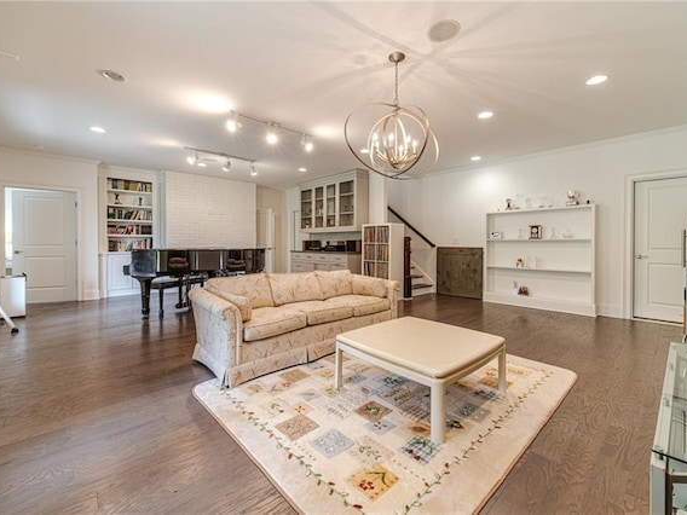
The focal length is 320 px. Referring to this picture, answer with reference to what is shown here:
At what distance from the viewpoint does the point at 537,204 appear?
5576 mm

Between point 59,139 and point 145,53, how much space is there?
3667 mm

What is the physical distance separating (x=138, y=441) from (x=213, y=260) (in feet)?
12.7

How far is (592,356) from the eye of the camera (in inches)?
127

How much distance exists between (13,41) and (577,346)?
5.91 m

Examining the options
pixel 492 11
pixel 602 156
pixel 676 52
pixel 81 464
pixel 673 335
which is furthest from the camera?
pixel 602 156

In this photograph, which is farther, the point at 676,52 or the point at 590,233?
the point at 590,233

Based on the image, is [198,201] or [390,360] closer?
[390,360]

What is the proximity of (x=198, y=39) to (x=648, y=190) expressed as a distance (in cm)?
601

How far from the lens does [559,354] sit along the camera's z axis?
10.7 ft

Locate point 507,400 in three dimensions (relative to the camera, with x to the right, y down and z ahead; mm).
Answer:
(1224, 1067, 2335)

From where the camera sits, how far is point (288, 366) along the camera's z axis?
9.78ft

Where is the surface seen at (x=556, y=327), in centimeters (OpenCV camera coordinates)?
(296, 96, 432)

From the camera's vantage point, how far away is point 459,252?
6807 millimetres

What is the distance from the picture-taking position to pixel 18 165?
5778 mm

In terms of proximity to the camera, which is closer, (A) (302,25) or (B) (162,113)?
(A) (302,25)

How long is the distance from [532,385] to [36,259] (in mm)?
8249

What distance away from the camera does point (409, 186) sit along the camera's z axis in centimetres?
773

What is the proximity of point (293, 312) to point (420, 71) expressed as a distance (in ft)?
8.33

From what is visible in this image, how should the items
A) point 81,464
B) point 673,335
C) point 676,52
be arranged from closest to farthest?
point 81,464, point 676,52, point 673,335

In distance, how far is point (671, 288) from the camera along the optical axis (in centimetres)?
439

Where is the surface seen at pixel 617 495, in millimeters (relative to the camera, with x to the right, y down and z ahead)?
(1294, 1121, 1463)

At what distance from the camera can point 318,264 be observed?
753cm
